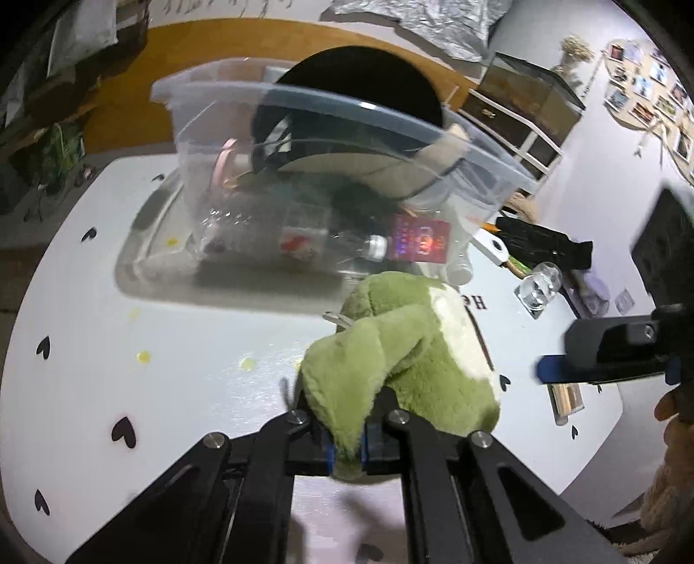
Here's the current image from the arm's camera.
point (250,254) range from camera (cm)	29
point (250,254) → point (162,122) length (cm)	100
measured depth of point (162,122) (cm)	71
point (455,117) depth (cm)	33
point (300,299) depth (from camera) (cm)	29
